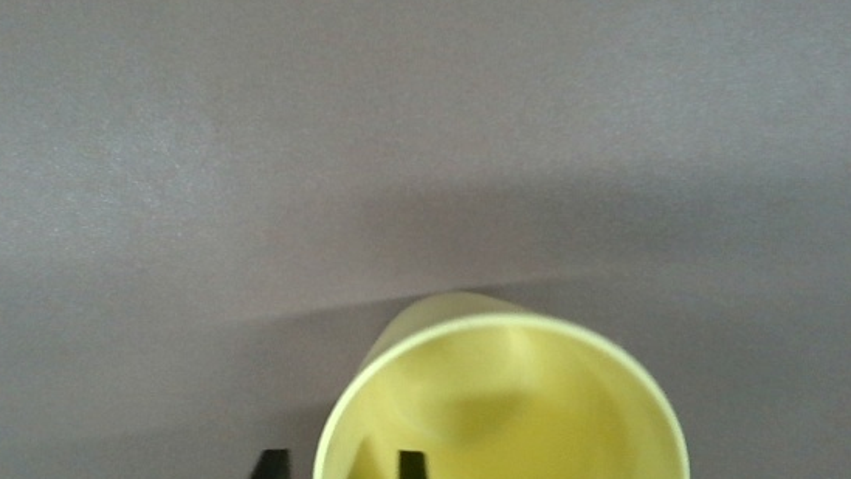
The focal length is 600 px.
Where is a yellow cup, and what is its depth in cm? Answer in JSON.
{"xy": [544, 430], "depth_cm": 18.8}
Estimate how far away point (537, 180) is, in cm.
19.4
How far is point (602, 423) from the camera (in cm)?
16.4
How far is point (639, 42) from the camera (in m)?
0.189
